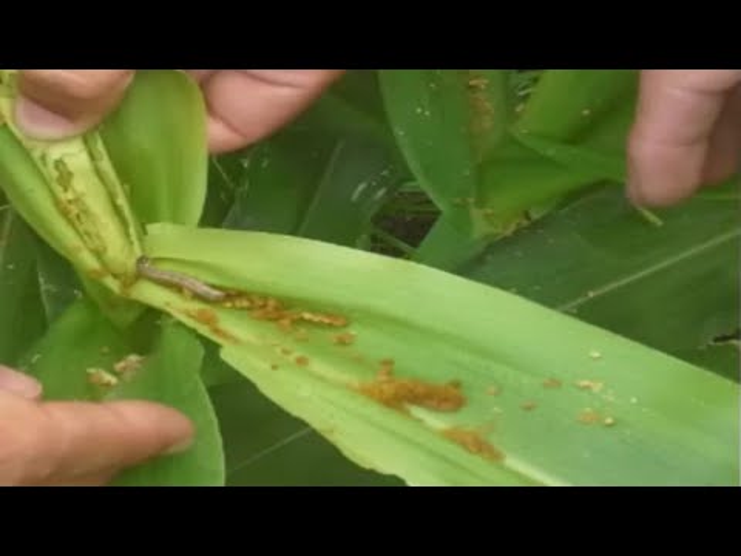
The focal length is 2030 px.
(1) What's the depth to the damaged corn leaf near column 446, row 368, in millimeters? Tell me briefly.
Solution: The damaged corn leaf near column 446, row 368 appears at a camera distance of 410 mm.
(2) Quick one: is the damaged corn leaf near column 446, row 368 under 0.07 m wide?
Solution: yes
